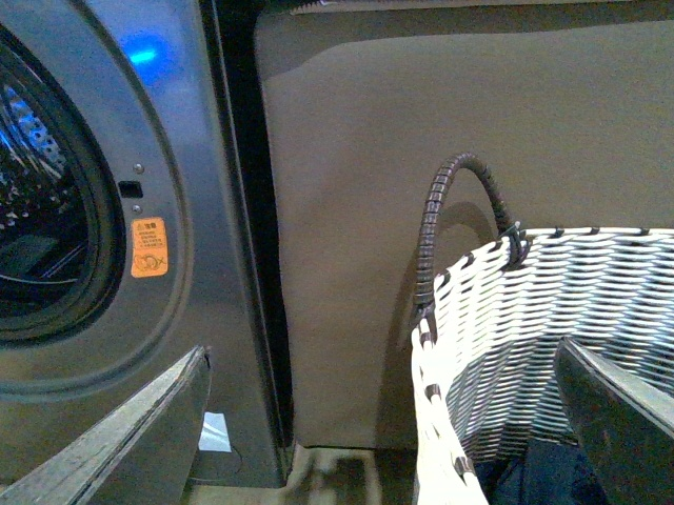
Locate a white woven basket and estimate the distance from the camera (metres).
[548, 305], 0.393m

